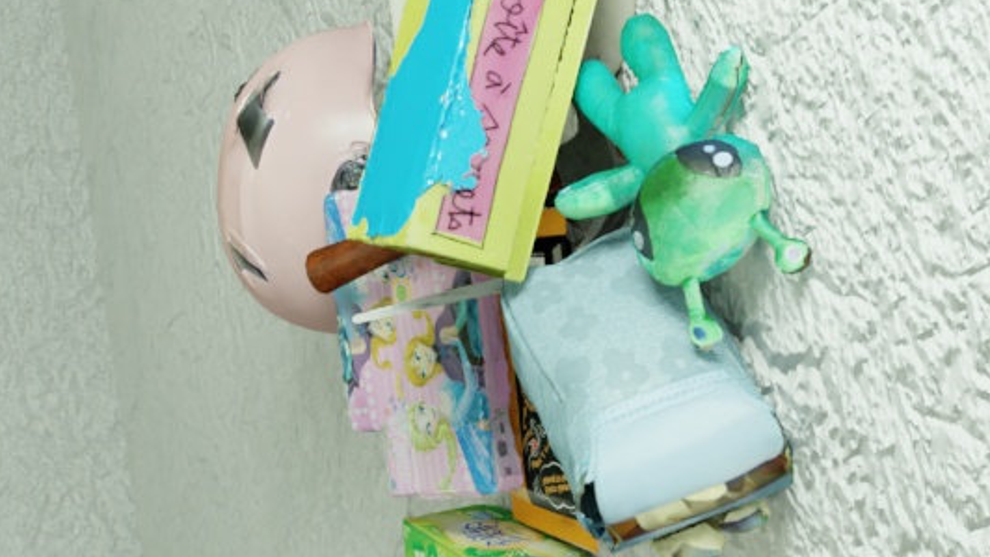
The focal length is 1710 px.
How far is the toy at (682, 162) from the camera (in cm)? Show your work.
Edges: (586, 61), (799, 273)
Physical size ≈ 15.9 cm
Size in pixels = sqrt((799 - 586)^2 + (273 - 61)^2) = 301 px
Depth = focal length * physical size / size in pixels = 1710 * 15.9 / 301 = 90.3 cm
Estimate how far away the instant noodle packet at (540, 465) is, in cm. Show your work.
Edges: (545, 210), (577, 548)
Physical size ≈ 23.0 cm
Size in pixels = sqrt((577 - 545)^2 + (548 - 210)^2) = 340 px
Depth = focal length * physical size / size in pixels = 1710 * 23.0 / 340 = 115.7 cm
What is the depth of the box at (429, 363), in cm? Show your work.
Edges: (423, 259), (423, 498)
Physical size ≈ 16.7 cm
Size in pixels = 498 - 259 = 239 px
Depth = focal length * physical size / size in pixels = 1710 * 16.7 / 239 = 119.5 cm
